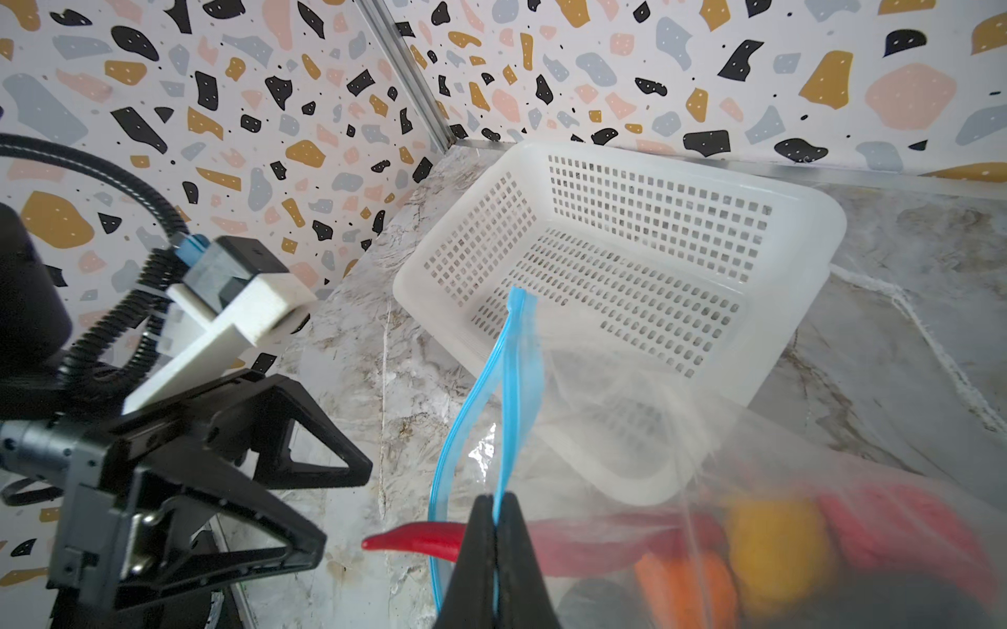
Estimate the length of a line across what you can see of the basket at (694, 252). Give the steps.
Real span ~ 36.9 cm
Edge pixels: (417, 246), (817, 291)
Span in pixels = sqrt((817 - 417)**2 + (291 - 246)**2) = 403 px
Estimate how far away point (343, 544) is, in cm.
38.8
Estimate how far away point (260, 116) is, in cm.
56.2
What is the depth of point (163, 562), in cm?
14.9
